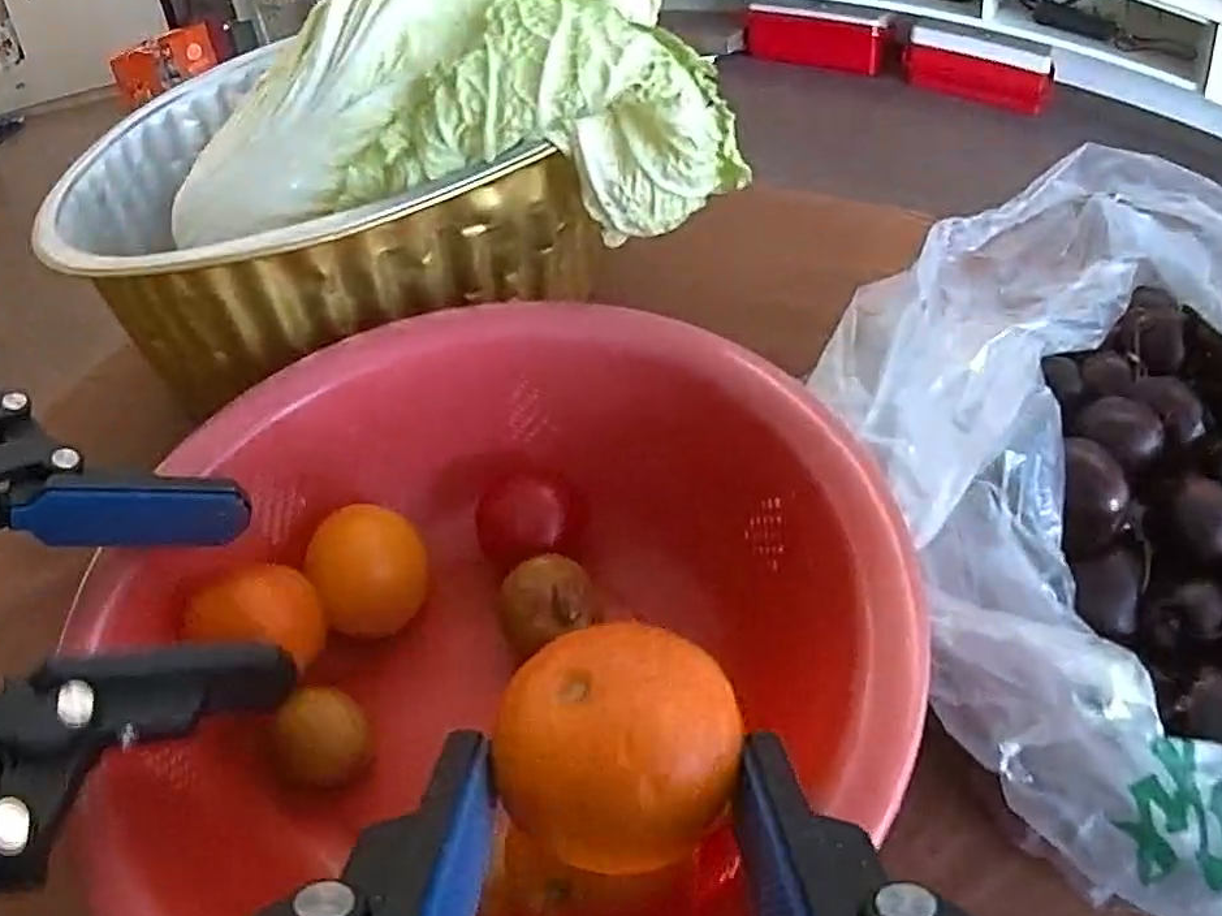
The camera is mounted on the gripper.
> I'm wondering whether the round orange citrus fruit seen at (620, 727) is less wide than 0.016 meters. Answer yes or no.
no
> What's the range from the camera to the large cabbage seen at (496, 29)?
17.5 centimeters.
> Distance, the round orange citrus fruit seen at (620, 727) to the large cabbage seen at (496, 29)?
They're about 17.8 centimeters apart.
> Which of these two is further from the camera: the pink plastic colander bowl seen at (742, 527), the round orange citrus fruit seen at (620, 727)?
The more distant is the pink plastic colander bowl.
